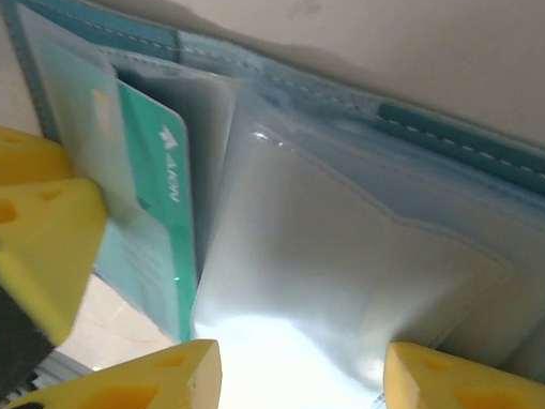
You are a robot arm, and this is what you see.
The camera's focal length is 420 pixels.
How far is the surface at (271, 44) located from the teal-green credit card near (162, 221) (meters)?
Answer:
Approximately 0.053 metres.
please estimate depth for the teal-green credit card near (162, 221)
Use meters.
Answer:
Approximately 0.108 metres.
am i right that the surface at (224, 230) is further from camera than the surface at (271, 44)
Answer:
Yes.
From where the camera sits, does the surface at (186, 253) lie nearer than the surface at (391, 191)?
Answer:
No.
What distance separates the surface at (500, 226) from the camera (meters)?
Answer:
Approximately 0.066 metres.
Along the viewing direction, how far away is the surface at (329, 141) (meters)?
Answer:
Approximately 0.074 metres.
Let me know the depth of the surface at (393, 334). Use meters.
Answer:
Approximately 0.086 metres.
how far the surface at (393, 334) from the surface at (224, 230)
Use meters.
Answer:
Approximately 0.043 metres.
